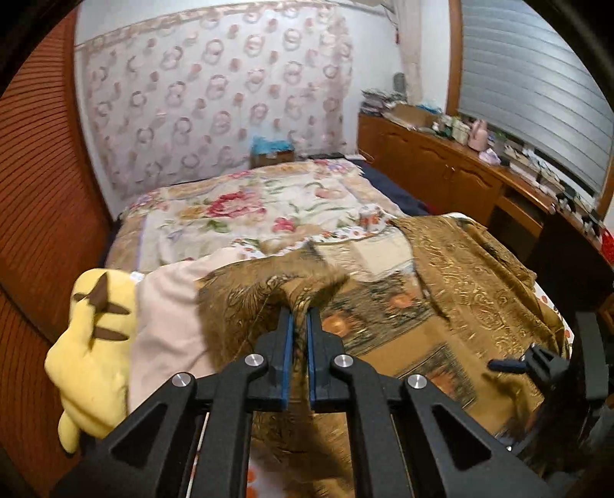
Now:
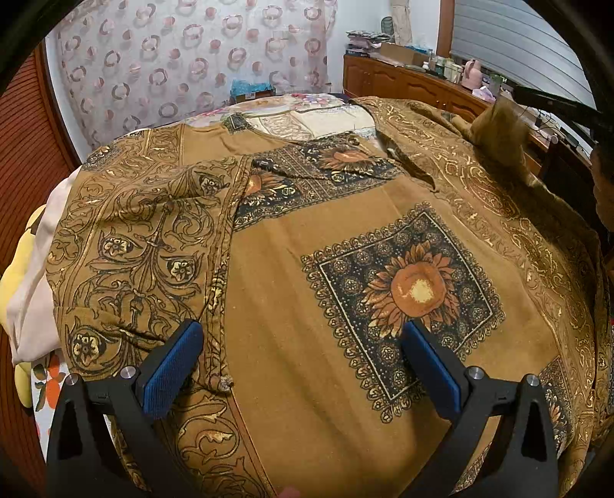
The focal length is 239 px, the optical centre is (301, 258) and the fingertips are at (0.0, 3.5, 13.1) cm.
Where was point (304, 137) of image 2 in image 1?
[366, 277]
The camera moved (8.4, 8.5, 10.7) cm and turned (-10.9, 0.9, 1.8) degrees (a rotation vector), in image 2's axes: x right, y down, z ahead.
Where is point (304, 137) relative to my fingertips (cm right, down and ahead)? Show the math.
In image 1: (366, 277)
Lens distortion: too large to triangulate
Depth ~ 22.4 cm
Right of the camera ~ 0.3 cm
Down from the camera ~ -12.5 cm
Offset = (right, down, depth) - fingertips = (0.3, -12.5, 22.4) - (0.0, 3.5, 13.1) = (0.3, -16.0, 9.3) cm
Would the fingertips close on that exact spot? no
